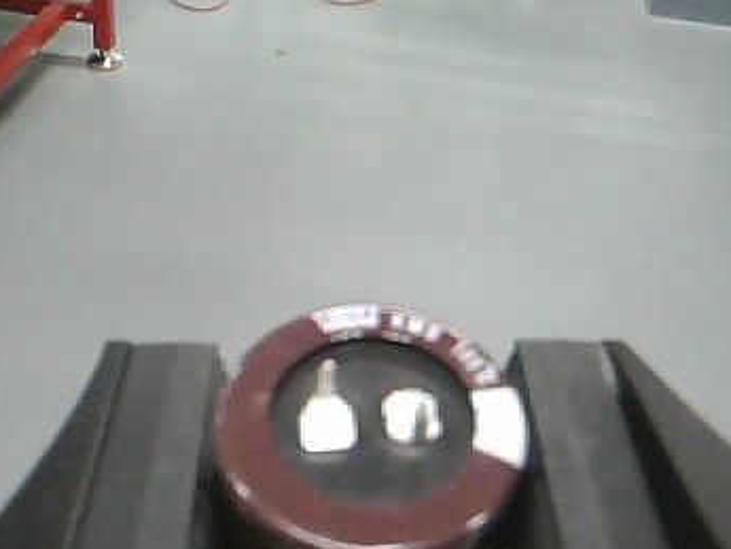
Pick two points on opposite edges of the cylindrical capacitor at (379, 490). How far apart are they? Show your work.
Actual size ≈ 2.6 cm
Edge pixels: (227, 490), (511, 490)
Size in the image = 511 - 227 = 284 px
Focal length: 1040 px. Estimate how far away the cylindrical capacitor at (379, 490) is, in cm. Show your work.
Distance from the camera = focal length * actual size / size in the image = 1040 * 2.6 / 284 = 9.5 cm
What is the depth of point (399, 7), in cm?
277.9
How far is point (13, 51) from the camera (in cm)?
209.5
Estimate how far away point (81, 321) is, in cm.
163.5
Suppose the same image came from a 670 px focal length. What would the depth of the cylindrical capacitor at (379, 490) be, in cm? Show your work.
Distance from the camera = focal length * actual size / size in the image = 670 * 2.6 / 284 = 6.1 cm
